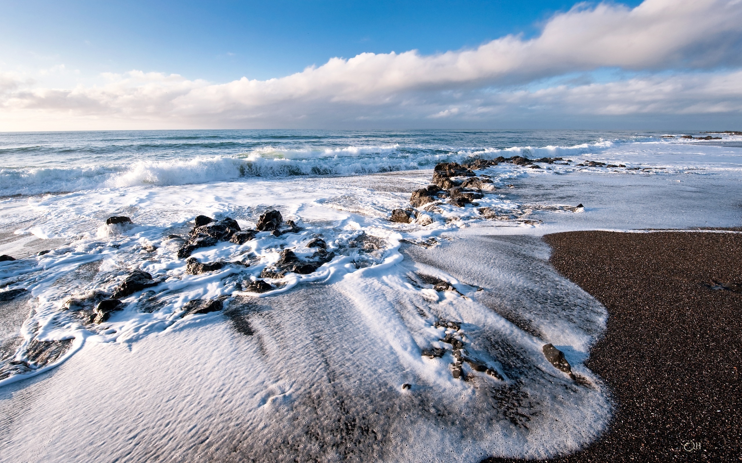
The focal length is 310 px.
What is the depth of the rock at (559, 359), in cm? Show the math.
Edges: (542, 346), (575, 378)
Physical span ≈ 33.7 cm
Apparent span = sqrt((575 - 542)^2 + (378 - 346)^2) = 46 px
Distance = focal length * physical span / apparent span = 310 * 33.7 / 46 = 227.1 cm
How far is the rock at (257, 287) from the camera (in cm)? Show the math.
Edges: (246, 286), (273, 286)
Physical span ≈ 29.5 cm
Apparent span = 273 - 246 = 27 px
Distance = focal length * physical span / apparent span = 310 * 29.5 / 27 = 338.7 cm
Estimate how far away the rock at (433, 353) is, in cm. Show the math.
Edges: (421, 354), (446, 350)
Physical span ≈ 19.3 cm
Apparent span = sqrt((446 - 421)^2 + (354 - 350)^2) = 25 px
Distance = focal length * physical span / apparent span = 310 * 19.3 / 25 = 239.3 cm
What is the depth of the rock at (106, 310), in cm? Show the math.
Edges: (114, 298), (94, 322)
Physical span ≈ 30.7 cm
Apparent span = sqrt((114 - 94)^2 + (322 - 298)^2) = 31 px
Distance = focal length * physical span / apparent span = 310 * 30.7 / 31 = 307.0 cm
